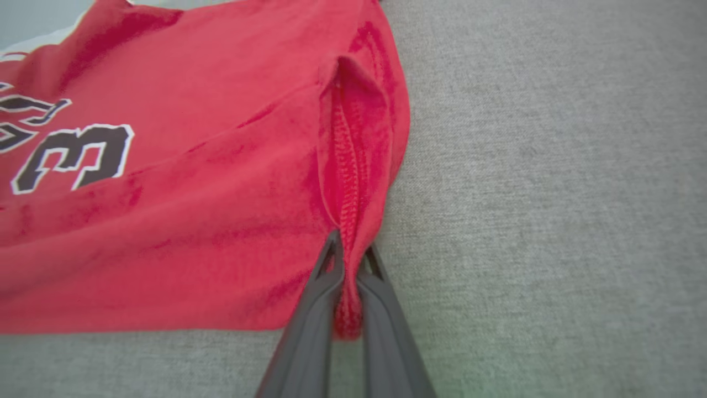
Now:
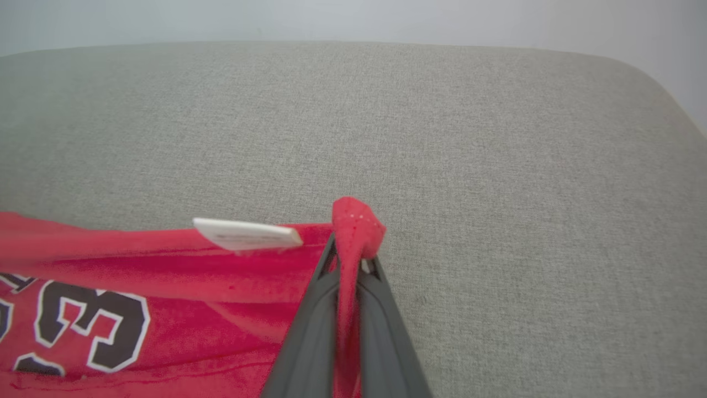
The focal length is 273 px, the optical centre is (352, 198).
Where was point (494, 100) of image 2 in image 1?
out of view
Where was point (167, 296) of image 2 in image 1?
[182, 212]
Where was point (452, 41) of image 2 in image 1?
out of view
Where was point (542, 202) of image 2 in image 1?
[626, 34]
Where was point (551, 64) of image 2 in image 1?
out of view
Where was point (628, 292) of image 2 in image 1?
out of view
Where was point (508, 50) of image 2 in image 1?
out of view
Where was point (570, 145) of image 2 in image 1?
out of view
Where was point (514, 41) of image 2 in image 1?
out of view
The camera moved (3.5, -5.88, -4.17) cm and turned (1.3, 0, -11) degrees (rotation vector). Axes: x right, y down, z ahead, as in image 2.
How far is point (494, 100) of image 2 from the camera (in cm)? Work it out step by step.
Same point in image 1: out of view, so can't triangulate
Depth by eye ≈ 24.1 cm
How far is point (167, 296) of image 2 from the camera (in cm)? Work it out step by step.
Same point in image 1: (182, 212)
Lens distortion: small
Without the rotation = (182, 212) rotated by (-1.3, 0, 11) degrees = (182, 185)
Shift in y = 185 - 296 = -111 px
Pixels from centre = 185 - 198 = -13 px
Depth = (focal length * move down - pixels from centre * move ahead) / shift = (273 * (-5.88) - (-13) * (-4.17)) / (-111) = (-1605.24 - 54.21) / (-111) = -1659.45 / (-111) = 15.0 cm
